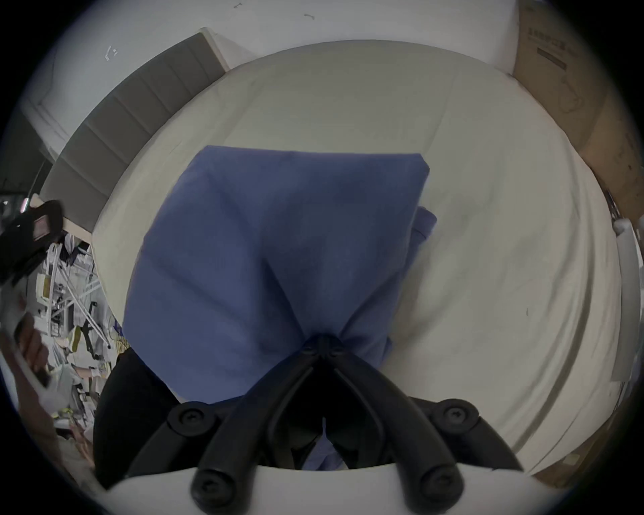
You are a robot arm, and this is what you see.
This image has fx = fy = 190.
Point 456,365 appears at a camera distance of 8.5 centimetres.
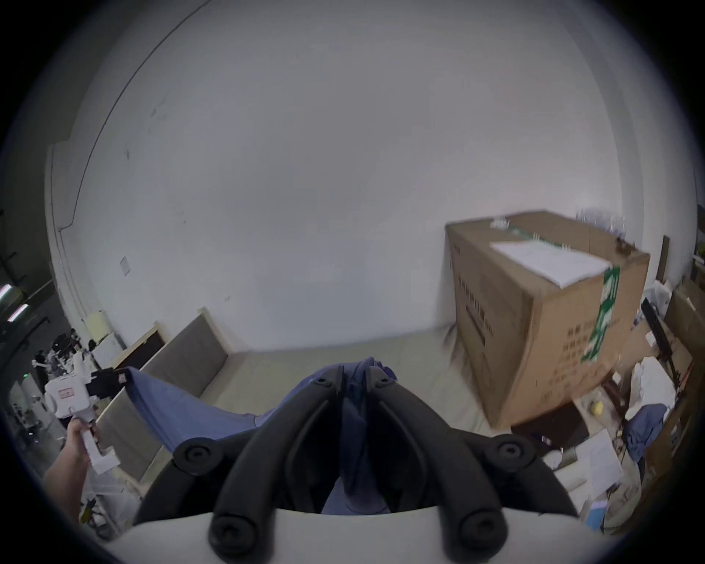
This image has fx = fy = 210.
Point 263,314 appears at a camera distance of 112.1 centimetres.
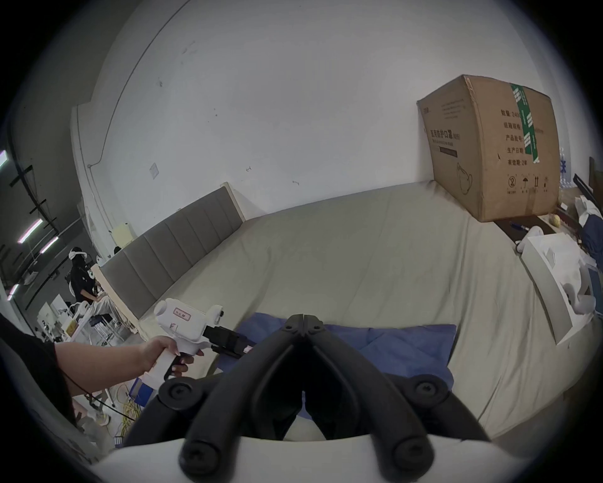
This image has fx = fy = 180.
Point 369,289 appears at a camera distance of 40.6 centimetres.
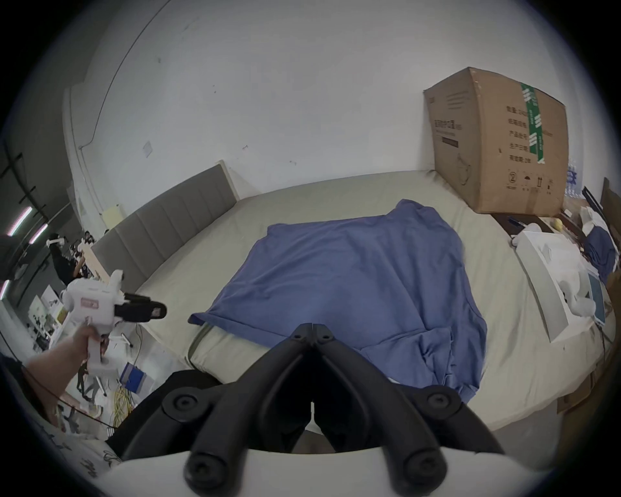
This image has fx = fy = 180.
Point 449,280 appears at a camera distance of 30.5 centimetres.
